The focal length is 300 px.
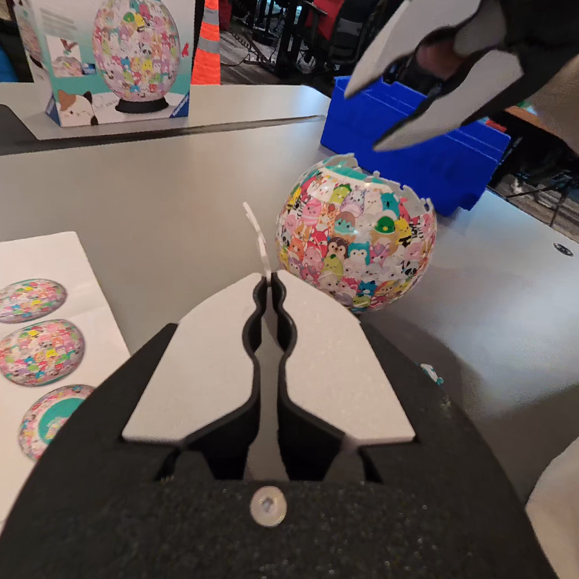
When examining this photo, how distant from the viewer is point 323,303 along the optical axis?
0.343 ft

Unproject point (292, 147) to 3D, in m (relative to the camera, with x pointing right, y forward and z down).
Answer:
(0.003, 0.529, -0.246)

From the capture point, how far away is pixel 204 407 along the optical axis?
0.221 ft

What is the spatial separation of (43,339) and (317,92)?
85.1 cm

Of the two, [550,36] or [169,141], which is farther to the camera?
[169,141]

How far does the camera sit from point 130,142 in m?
0.388

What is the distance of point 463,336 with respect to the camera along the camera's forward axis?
0.329 metres

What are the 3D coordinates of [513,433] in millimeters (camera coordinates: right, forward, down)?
(188, 263, 122)

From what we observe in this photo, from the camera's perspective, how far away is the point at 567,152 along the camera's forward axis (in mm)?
1483

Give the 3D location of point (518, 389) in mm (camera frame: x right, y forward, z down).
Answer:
(219, 300, 97)

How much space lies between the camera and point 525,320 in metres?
0.384

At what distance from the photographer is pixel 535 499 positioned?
222 millimetres

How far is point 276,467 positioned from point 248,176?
1.176 feet

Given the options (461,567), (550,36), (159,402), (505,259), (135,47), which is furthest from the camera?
(505,259)

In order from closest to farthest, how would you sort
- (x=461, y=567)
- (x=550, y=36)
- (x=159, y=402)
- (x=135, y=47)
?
(x=461, y=567) < (x=159, y=402) < (x=550, y=36) < (x=135, y=47)

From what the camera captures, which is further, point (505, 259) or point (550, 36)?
point (505, 259)

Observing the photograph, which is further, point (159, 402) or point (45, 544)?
point (159, 402)

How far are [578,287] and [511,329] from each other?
0.757 feet

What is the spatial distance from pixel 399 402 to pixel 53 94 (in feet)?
1.546

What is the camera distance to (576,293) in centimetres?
46.9

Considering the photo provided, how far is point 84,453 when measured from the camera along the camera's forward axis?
5.7 centimetres

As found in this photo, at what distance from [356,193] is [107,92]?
1.243 feet

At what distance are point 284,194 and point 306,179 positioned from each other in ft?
0.652
